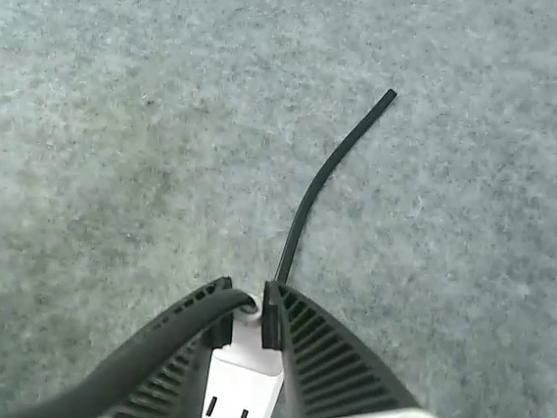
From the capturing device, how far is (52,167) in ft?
0.745

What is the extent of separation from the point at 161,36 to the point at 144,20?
0.018 m

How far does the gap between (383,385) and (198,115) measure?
0.181m

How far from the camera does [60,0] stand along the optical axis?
26.8cm

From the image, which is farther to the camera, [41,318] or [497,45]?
[497,45]

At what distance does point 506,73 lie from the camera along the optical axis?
0.780 ft

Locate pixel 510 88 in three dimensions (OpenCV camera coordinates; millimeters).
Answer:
(120, -63, 234)

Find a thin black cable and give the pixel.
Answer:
[323,175]

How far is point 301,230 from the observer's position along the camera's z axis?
0.686 feet

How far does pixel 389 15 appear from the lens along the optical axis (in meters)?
0.254

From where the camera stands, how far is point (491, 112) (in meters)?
0.230

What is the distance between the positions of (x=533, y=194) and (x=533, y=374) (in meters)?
0.081

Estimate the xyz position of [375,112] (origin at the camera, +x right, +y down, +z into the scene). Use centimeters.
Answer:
(5.0, -5.0, 23.1)

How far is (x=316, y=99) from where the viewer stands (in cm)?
23.4

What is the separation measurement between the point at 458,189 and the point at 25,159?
21.9 centimetres

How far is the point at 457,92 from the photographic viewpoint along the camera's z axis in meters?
0.234

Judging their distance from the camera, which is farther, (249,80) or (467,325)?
(249,80)
